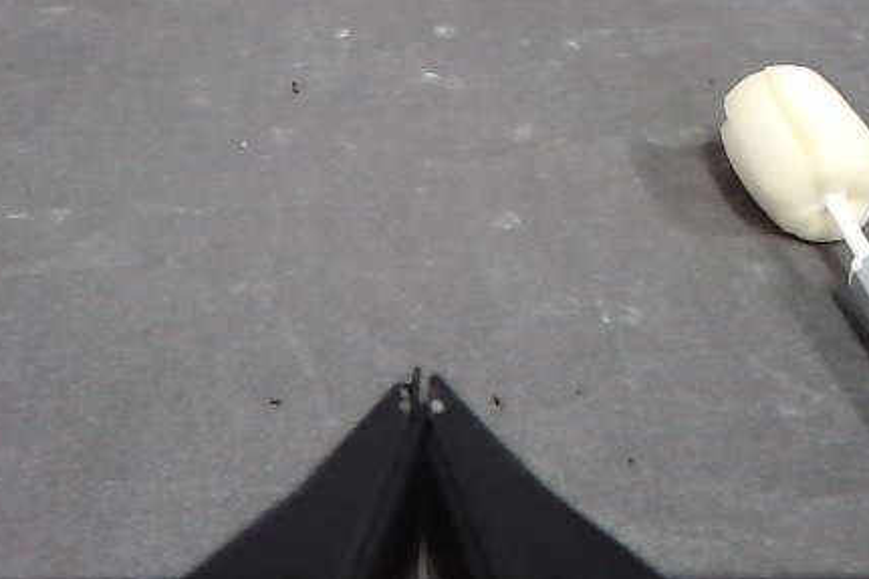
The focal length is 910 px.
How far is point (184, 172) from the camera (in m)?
0.417
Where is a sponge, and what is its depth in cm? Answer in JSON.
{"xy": [797, 144], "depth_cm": 36.4}
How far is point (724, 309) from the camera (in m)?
0.341
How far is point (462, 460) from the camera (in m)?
0.102
